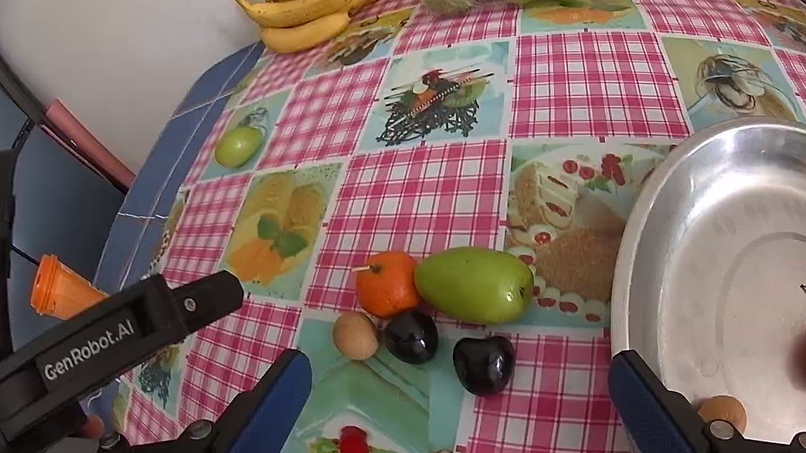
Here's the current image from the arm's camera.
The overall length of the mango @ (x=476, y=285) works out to 5.6 cm.
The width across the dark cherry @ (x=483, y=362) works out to 2.6 cm.
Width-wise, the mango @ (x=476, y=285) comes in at 3.4 cm.
